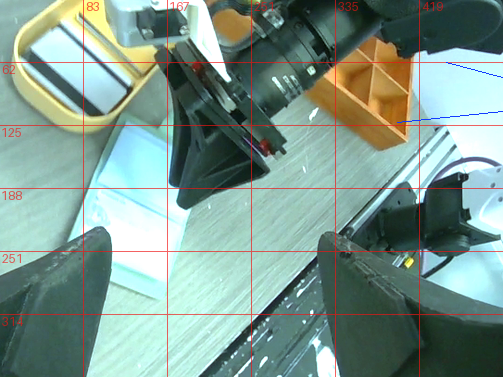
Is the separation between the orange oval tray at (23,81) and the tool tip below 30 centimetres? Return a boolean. True
